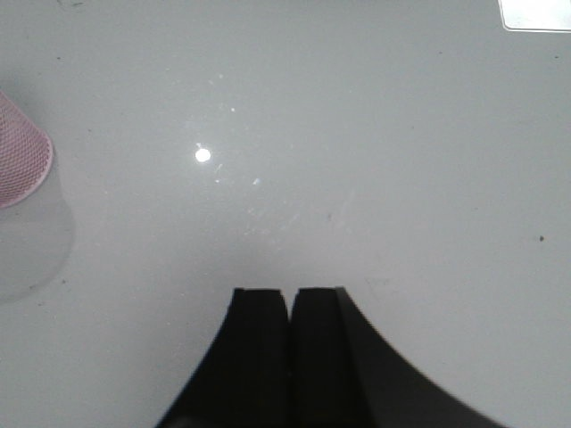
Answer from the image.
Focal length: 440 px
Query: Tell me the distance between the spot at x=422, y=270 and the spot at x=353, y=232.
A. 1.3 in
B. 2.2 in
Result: B.
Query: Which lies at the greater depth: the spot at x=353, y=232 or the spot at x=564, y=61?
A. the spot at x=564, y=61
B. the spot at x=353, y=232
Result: A.
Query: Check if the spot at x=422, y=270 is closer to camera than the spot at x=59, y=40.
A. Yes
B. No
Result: A.
